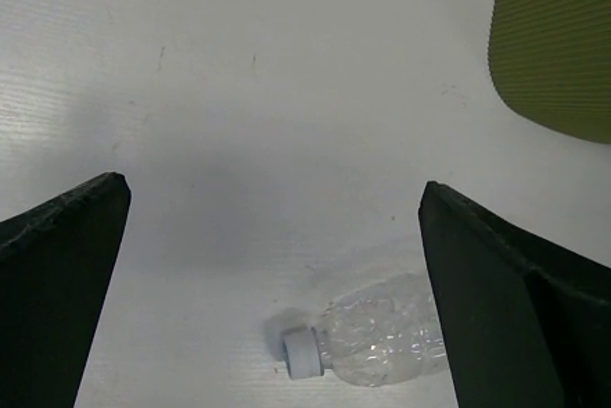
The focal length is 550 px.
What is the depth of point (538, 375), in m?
0.08
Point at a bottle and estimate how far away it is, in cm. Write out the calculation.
Location: (378, 333)
Endpoints: (350, 294), (374, 386)
Span in the image = sqrt((374 - 350)^2 + (386 - 294)^2) = 95 px
Real span: about 6.7 cm
Depth = focal length * real span / span in the image = 550 * 6.7 / 95 = 38.8 cm
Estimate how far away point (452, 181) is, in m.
0.44
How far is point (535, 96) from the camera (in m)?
0.42
